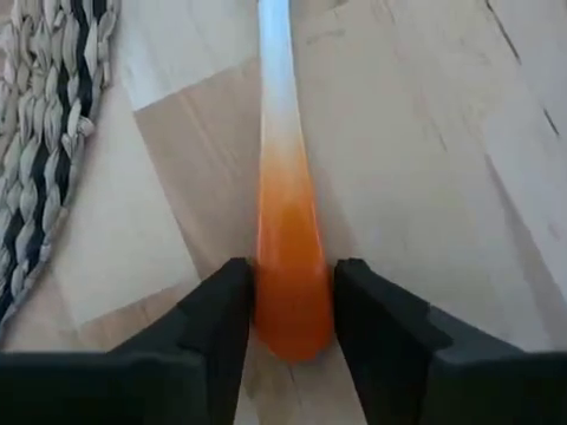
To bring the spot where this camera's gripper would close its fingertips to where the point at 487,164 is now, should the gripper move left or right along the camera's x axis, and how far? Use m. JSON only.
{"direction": "right", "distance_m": 0.047}

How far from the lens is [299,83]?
9.8cm

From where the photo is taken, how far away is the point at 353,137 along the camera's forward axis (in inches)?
3.82

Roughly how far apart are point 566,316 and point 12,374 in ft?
0.360

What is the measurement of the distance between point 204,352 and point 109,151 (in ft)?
0.216

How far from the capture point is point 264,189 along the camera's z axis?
9.4cm

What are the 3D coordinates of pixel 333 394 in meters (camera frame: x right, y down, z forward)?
(0.012, 0.044, 0.093)

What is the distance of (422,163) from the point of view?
0.096m

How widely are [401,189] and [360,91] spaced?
0.027 metres

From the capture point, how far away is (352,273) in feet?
0.299

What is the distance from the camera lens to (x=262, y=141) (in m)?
0.096

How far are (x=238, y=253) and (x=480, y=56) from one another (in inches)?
3.05

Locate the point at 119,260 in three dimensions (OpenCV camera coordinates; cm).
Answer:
(-4.3, 1.2, 9.6)

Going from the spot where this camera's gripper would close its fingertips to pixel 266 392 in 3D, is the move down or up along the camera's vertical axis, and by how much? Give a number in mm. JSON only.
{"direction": "down", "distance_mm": 26}

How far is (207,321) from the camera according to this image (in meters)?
0.066

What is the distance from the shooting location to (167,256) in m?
0.096

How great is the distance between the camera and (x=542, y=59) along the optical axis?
0.319 feet

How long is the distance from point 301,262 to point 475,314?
4.3 centimetres

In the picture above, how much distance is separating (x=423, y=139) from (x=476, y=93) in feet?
0.057

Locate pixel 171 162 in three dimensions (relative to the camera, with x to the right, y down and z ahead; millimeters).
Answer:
(-29, -13, 98)

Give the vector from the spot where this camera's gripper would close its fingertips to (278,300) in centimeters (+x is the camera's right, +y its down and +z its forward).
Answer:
(-0.4, 0.2, -1.8)

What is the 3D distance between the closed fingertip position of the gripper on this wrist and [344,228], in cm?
2.4
